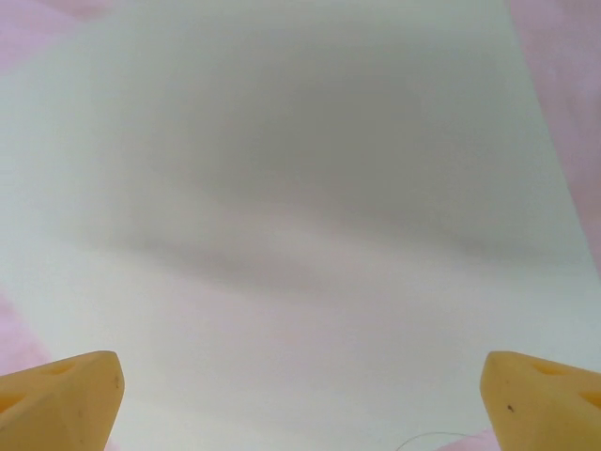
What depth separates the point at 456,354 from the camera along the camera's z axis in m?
0.134

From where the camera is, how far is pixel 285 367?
0.135 meters

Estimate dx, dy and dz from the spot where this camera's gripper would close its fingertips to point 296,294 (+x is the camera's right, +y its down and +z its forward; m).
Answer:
(-0.002, -0.013, 0.035)

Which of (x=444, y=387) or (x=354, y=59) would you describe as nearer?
(x=354, y=59)

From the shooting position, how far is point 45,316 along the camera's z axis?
0.130 metres

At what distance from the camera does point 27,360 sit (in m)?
0.134

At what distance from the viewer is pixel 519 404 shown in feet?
0.257

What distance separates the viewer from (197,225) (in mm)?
122

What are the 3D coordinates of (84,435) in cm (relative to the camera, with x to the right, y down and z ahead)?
(-4.7, 4.5, 7.9)

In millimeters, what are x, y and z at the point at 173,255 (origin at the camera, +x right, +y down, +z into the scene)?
(-43, 9, 125)

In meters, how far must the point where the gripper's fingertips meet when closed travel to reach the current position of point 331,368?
0.046

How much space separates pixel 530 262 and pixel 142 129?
0.135m

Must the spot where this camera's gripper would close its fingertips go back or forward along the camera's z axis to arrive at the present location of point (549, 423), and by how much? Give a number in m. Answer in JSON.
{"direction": "back", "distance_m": 0.024}

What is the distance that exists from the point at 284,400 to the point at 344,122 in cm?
10.3

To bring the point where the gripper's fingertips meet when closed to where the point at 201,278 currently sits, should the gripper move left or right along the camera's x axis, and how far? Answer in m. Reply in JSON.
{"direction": "left", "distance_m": 0.035}

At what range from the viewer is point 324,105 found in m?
0.113

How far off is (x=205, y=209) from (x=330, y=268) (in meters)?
0.046

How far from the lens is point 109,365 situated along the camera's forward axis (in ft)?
0.291

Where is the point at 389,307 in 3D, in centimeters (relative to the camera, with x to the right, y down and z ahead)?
(3.1, 2.7, 13.0)

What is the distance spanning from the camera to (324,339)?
0.133 metres

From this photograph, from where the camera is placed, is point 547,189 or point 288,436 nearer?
point 547,189

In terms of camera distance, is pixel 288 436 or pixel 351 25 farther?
pixel 288 436

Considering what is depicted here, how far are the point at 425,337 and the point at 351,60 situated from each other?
3.82 inches

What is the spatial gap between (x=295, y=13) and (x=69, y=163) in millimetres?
84

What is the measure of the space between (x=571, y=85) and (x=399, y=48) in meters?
0.054
